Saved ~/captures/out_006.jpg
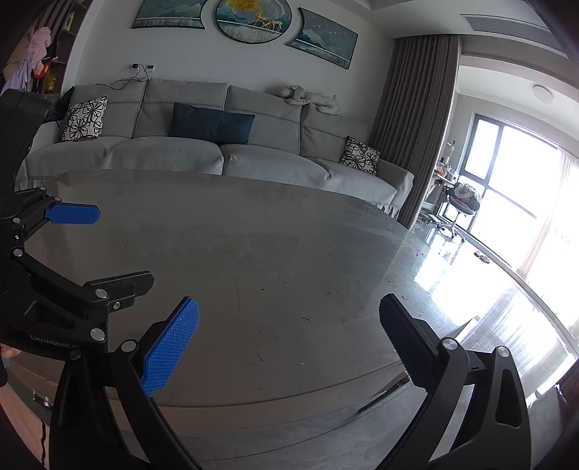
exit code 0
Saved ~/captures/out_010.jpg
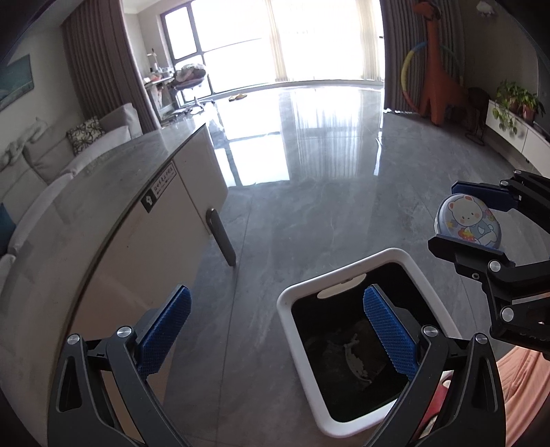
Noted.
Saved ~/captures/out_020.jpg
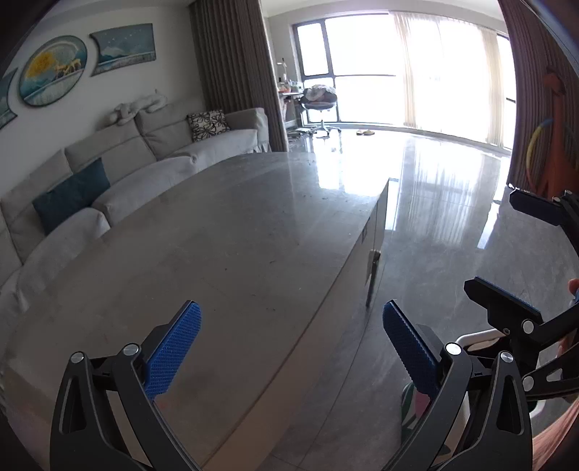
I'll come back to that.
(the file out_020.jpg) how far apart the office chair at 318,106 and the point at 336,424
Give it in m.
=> Looks like 3.336 meters.
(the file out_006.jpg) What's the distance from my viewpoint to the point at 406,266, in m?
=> About 0.439 meters.
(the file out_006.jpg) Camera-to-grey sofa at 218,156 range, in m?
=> Somewhere near 1.102 meters.
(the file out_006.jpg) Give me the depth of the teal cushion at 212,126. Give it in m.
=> It's 1.316 meters away.
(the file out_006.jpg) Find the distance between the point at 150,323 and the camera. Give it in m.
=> Roughly 0.181 meters.
